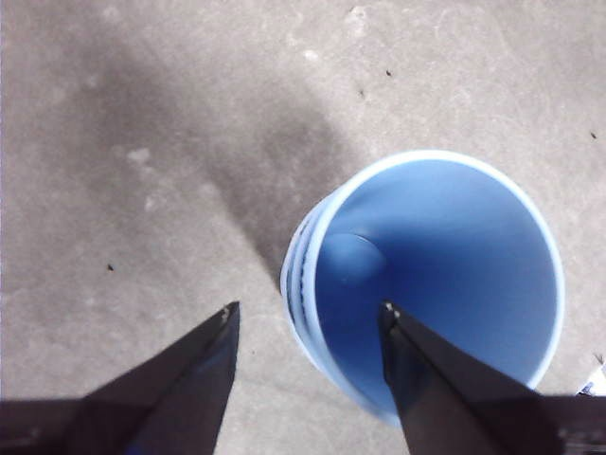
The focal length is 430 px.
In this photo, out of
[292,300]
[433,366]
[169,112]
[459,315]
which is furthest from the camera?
[169,112]

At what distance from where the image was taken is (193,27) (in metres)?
0.28

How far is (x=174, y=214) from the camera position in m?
0.26

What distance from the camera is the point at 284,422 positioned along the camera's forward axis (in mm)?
258

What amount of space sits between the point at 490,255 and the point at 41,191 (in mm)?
240

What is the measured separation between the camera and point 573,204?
315mm

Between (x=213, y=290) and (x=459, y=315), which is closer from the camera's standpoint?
(x=459, y=315)

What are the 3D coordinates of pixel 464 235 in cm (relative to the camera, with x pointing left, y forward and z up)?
(-6.1, 17.0, -0.3)

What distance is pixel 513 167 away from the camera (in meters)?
0.31

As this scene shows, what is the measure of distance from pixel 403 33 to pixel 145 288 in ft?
0.79

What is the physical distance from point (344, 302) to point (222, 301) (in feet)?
0.24

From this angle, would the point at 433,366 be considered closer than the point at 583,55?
Yes

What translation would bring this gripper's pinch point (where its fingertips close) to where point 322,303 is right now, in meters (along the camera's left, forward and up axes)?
(-0.006, 0.125, -0.014)

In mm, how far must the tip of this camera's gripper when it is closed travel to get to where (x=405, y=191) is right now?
73

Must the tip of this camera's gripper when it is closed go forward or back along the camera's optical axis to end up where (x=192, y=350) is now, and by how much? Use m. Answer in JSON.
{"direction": "back", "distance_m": 0.025}

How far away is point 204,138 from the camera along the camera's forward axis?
0.27m

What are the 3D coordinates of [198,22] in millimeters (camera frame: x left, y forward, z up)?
(72, 277, 132)

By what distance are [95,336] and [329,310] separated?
5.25 inches

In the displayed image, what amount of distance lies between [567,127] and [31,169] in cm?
36.1

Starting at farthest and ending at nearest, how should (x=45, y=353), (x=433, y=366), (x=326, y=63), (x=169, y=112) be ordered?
(x=326, y=63) → (x=169, y=112) → (x=45, y=353) → (x=433, y=366)

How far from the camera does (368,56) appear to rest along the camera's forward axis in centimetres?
29.7

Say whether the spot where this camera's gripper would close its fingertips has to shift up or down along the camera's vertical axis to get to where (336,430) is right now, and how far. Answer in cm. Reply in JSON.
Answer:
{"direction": "down", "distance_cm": 9.4}

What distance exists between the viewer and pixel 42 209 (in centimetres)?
24.6

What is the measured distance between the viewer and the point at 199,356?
0.10 m

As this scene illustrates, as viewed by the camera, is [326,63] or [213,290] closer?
[213,290]

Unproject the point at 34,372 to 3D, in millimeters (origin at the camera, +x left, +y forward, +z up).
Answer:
(151, 236, -79)
